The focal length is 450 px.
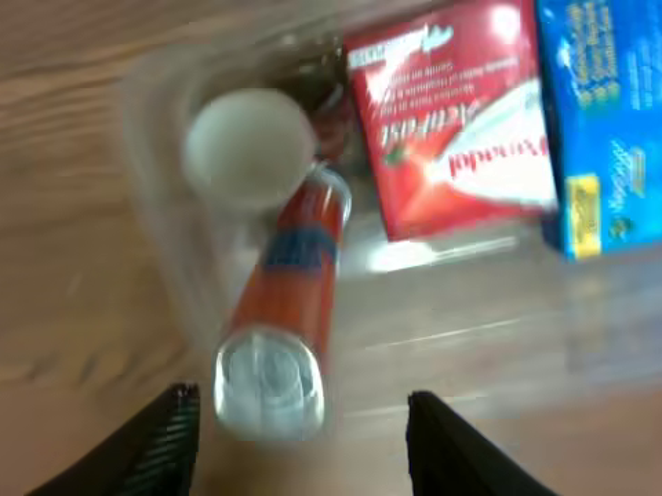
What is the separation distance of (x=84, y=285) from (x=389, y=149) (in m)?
0.192

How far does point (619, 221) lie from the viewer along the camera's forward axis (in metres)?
0.196

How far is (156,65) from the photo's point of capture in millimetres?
209

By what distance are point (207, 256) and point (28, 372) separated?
0.154 meters

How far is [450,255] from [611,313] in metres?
0.097

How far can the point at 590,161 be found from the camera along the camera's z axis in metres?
0.185

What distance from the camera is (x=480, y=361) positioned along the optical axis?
0.880ft

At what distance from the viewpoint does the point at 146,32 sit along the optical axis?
0.204 meters

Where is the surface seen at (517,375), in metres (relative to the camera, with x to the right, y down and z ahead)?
(0.110, 0.075, 0.271)

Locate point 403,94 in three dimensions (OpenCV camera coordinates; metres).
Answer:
(0.028, -0.060, 0.177)

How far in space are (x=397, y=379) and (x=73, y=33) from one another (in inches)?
9.98

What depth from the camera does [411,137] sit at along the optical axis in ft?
0.602

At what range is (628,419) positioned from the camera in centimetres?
28.1

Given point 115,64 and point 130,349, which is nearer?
point 115,64

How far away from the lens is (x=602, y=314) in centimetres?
25.6

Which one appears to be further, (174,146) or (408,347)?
(408,347)

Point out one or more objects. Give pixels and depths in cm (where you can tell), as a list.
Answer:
- white round cap (251, 143)
- container wall (155, 207): 23.5 cm
- orange tube bottle (295, 277)
- clear cap (268, 386)

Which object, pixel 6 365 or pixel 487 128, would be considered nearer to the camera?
pixel 487 128
